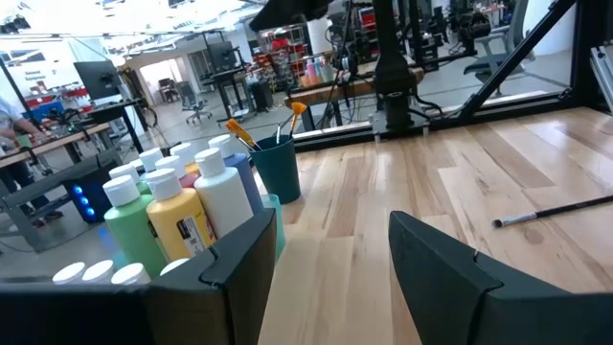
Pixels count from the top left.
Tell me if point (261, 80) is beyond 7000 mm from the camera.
no
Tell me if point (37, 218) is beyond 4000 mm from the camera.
no
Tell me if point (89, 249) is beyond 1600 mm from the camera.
yes
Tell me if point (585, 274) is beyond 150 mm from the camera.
yes
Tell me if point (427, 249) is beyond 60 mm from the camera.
yes
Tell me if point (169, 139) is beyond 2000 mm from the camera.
yes
